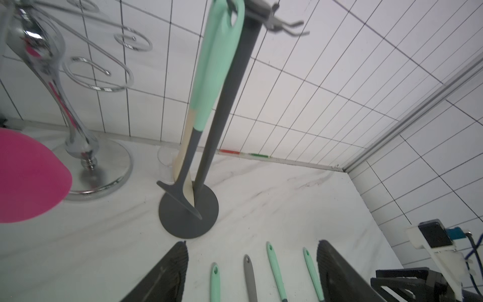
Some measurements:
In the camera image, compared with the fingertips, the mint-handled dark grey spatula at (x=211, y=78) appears higher.
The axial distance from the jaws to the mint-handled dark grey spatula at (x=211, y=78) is 0.11 m.
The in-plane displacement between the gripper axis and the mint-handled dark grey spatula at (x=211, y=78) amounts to 0.04 m left and 0.07 m up.
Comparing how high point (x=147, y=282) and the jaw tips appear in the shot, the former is lower.
